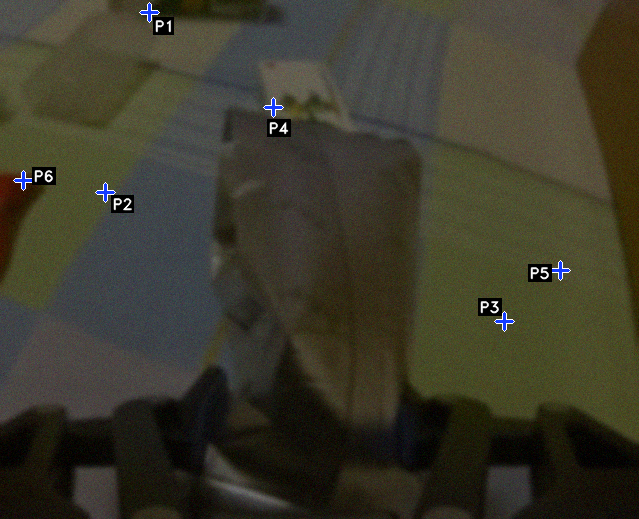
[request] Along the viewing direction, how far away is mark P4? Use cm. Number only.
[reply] 23.3
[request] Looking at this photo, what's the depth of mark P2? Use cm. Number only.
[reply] 21.7
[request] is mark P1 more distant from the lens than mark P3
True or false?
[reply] true
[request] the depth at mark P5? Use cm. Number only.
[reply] 24.1
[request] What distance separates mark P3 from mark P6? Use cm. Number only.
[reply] 23.1
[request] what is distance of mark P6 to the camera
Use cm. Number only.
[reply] 19.9
